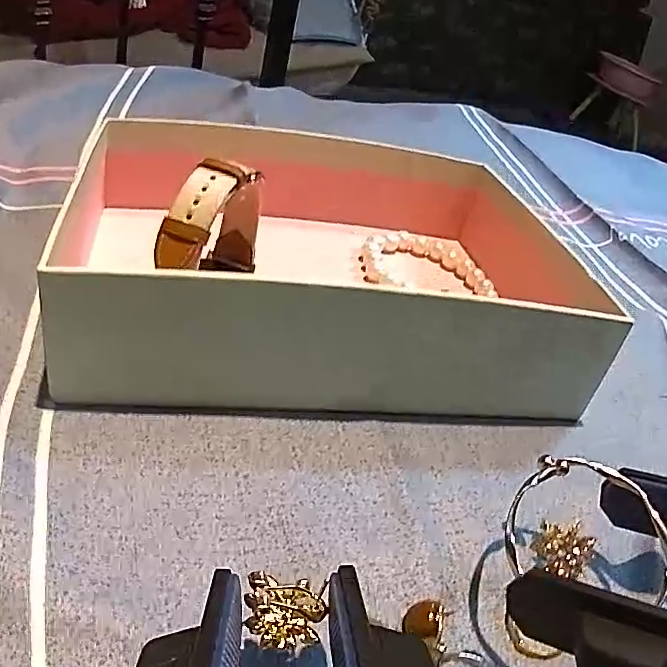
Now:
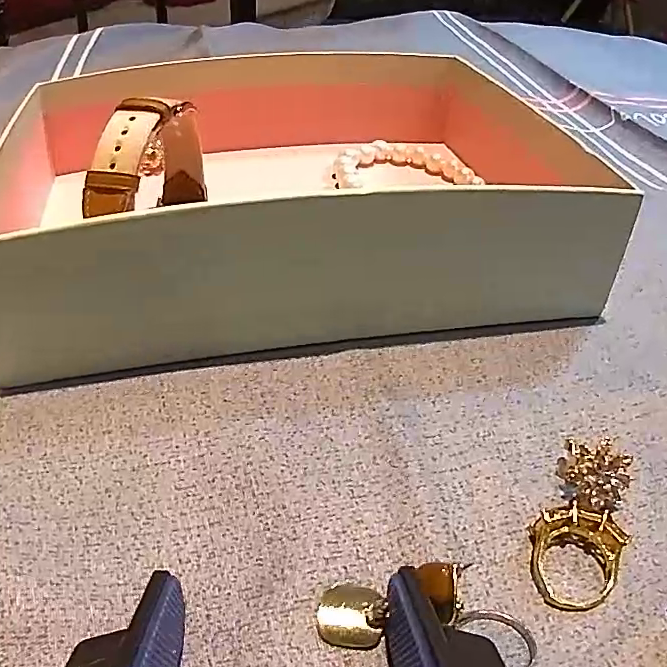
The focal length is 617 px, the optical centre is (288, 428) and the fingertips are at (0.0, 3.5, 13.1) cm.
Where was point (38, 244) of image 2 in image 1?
[123, 282]
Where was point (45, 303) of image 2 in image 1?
[119, 335]
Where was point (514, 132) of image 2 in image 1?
[524, 243]
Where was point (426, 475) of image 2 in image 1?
[428, 534]
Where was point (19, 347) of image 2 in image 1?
[83, 369]
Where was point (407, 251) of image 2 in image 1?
[432, 346]
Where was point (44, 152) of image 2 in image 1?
[101, 184]
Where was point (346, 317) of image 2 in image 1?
[368, 393]
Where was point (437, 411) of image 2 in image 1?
[438, 483]
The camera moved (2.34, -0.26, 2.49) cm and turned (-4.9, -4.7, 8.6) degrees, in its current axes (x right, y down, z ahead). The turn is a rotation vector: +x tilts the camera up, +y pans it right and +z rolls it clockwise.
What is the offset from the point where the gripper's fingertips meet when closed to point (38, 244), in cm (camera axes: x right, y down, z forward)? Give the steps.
In image 1: (123, 282)
Lens distortion: too large to triangulate
Depth by eye ≈ 13.5 cm
Right of the camera ≈ -6.0 cm
Down from the camera ≈ -4.4 cm
Offset = (right, down, depth) - fingertips = (-6.0, -4.4, 13.5) - (0.0, 3.5, 13.1) = (-6.0, -7.9, 0.4) cm
Would the fingertips close on that exact spot? no
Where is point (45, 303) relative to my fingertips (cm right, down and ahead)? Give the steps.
In image 1: (119, 335)
Lens distortion: too large to triangulate
Depth by eye ≈ 14.8 cm
Right of the camera ≈ -6.3 cm
Down from the camera ≈ -3.2 cm
Offset = (right, down, depth) - fingertips = (-6.3, -3.2, 14.8) - (0.0, 3.5, 13.1) = (-6.3, -6.7, 1.7) cm
Would the fingertips close on that exact spot? no
